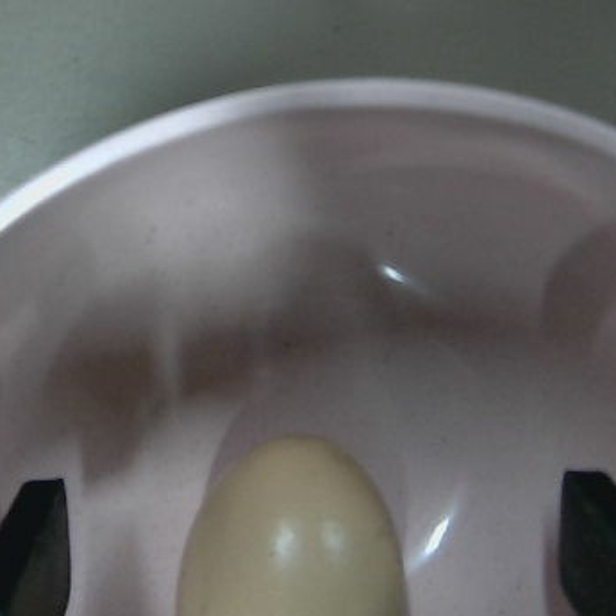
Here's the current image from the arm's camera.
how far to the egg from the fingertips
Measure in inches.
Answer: 0.6 inches
